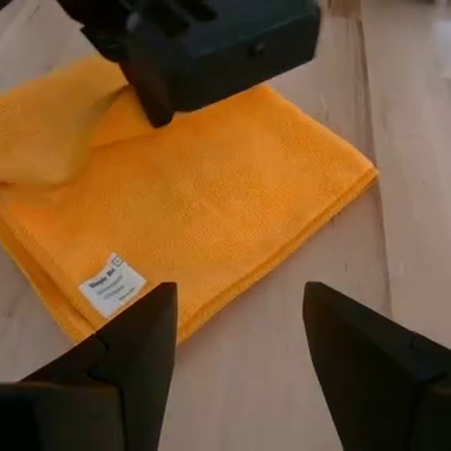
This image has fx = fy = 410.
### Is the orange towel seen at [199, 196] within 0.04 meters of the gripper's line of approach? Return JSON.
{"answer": true}

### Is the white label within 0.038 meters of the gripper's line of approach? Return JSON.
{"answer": false}

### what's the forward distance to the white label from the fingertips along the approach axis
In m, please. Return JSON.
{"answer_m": 0.08}

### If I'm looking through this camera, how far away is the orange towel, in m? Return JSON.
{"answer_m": 0.23}

